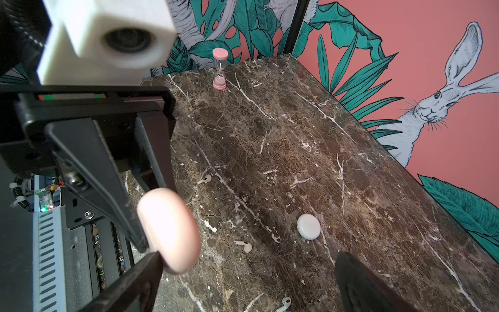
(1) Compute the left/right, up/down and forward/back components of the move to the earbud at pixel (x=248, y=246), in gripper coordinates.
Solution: right by 0.2 in / down by 7.9 in / forward by 6.7 in
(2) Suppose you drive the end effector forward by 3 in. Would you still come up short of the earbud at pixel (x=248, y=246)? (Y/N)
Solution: Y
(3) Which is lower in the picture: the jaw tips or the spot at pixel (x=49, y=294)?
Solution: the spot at pixel (x=49, y=294)
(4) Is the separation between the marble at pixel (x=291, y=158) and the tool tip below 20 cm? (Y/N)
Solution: N
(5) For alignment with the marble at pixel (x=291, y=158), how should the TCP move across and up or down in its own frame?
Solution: right by 4.9 in / down by 4.7 in
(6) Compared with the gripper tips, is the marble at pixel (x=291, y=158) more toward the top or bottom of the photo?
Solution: top
